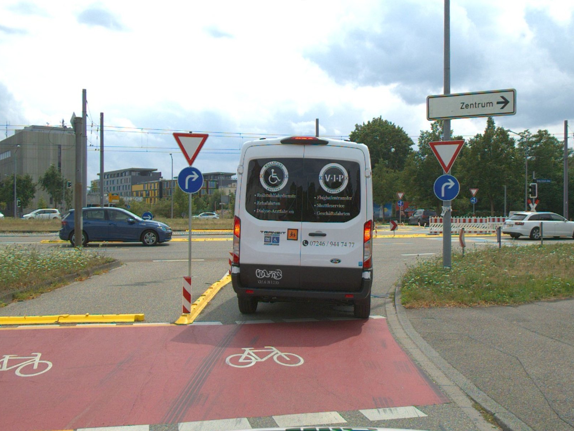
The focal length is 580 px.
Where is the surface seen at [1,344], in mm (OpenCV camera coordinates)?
(-3251, 1398, 6689)

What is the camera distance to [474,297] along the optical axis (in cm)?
996

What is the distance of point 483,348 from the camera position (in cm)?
678

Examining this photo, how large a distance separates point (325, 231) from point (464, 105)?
23.8ft

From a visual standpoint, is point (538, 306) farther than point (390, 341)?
Yes

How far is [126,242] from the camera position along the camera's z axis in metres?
24.8

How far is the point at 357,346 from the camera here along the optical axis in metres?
6.79

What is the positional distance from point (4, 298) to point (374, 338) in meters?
5.88

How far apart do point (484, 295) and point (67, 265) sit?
345 inches

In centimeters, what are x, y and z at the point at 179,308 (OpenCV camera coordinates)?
(-155, 129, 848)

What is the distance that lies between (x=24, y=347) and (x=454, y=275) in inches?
352

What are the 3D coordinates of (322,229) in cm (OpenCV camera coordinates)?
(47, 18, 766)

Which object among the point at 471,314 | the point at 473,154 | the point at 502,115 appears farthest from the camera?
the point at 473,154

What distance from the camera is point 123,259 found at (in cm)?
1793

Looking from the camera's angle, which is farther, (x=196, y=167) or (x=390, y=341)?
(x=196, y=167)

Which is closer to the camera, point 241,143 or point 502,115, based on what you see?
point 241,143

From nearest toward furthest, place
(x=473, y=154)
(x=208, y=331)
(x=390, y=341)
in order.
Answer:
(x=390, y=341), (x=208, y=331), (x=473, y=154)

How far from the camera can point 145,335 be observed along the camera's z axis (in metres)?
7.28

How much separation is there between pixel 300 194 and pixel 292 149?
0.59 m

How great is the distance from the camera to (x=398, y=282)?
12836 mm

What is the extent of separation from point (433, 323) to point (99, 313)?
4910mm

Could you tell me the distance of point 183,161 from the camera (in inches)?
548

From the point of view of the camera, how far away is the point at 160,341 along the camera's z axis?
22.9 feet
